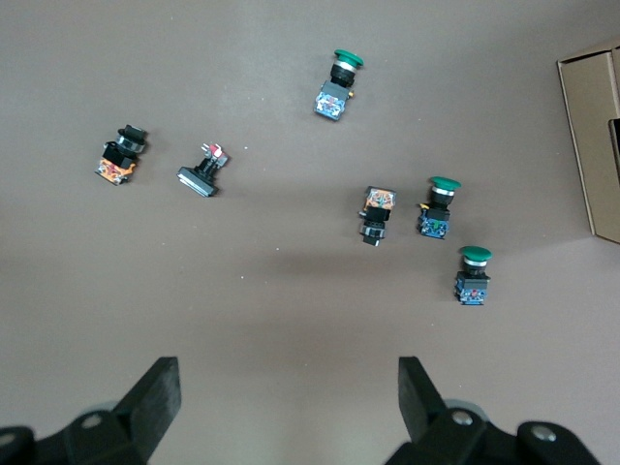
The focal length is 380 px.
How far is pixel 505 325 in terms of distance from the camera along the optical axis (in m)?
0.552

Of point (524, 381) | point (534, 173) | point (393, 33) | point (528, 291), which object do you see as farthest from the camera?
point (524, 381)

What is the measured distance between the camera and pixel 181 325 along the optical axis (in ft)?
1.848

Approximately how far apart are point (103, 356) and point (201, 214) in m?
0.285

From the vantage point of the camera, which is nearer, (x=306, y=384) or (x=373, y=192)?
(x=373, y=192)

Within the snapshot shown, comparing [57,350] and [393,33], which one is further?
[57,350]

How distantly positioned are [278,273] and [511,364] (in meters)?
0.381

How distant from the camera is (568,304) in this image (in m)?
0.542

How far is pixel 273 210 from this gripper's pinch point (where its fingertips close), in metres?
0.366

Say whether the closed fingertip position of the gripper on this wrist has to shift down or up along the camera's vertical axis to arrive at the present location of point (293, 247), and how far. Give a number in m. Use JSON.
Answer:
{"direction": "up", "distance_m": 0.041}

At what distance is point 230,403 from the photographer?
0.597 metres

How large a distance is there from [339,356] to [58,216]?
45.4 cm

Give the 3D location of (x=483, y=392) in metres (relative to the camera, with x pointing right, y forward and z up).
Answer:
(0.268, 0.582, -0.249)

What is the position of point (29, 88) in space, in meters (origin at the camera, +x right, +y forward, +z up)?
(-0.367, 0.481, 0.189)

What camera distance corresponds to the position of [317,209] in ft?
1.686

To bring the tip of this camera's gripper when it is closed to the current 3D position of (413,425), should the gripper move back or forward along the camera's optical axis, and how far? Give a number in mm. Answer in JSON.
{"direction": "back", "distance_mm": 37}

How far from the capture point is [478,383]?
1.896ft

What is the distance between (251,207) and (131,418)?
0.414 m

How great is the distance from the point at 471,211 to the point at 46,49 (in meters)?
0.589

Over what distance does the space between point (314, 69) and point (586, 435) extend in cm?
70.1

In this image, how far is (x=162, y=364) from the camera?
0.459 feet

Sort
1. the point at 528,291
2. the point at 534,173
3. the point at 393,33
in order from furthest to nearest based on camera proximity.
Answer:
the point at 528,291 > the point at 534,173 > the point at 393,33

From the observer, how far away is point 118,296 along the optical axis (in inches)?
21.78

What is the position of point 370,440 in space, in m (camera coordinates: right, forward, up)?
(0.095, 0.610, -0.338)

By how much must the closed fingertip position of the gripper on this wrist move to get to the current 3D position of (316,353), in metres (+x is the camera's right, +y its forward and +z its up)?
(0.016, 0.406, -0.122)

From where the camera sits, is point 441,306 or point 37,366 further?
point 37,366

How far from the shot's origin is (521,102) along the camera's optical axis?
473 mm
